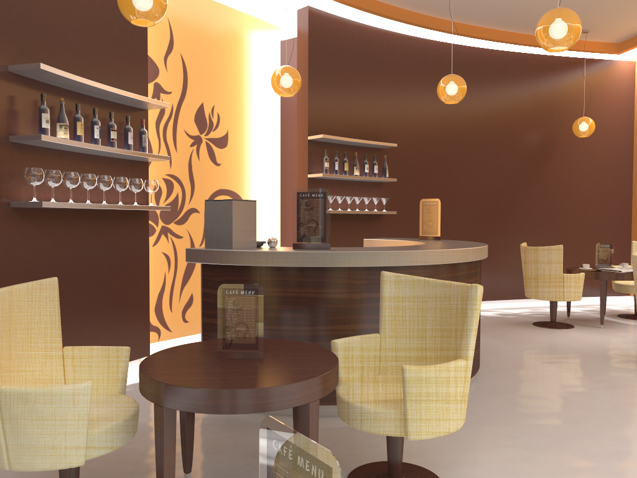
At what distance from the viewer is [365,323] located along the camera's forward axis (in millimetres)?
3622

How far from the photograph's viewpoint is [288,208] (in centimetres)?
774

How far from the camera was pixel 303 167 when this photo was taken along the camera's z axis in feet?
21.5

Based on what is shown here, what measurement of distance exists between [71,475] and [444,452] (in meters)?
1.92

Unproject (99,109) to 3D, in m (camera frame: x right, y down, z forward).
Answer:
(-1.71, -1.01, 4.30)

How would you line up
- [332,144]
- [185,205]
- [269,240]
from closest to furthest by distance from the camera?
1. [269,240]
2. [185,205]
3. [332,144]

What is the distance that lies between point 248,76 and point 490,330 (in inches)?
166

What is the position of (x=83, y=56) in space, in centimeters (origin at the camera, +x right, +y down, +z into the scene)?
(-177, -137, 415)

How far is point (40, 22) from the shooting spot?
3.77 m

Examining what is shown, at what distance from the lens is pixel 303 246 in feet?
12.4

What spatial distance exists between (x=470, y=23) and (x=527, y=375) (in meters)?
5.06

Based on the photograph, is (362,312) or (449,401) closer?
(449,401)

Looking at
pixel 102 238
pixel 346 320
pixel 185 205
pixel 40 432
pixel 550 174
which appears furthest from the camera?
pixel 550 174

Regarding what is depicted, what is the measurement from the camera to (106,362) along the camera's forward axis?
106 inches

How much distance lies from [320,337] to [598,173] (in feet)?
22.5

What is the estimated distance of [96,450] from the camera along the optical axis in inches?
86.8

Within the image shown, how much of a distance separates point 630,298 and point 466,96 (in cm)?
430

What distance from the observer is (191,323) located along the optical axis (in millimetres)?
6179

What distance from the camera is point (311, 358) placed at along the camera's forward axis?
2489mm

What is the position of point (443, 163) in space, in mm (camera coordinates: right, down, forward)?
(1778, -1072, 7823)

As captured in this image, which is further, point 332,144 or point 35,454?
point 332,144

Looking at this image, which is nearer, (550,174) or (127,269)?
(127,269)

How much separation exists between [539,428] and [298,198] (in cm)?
213
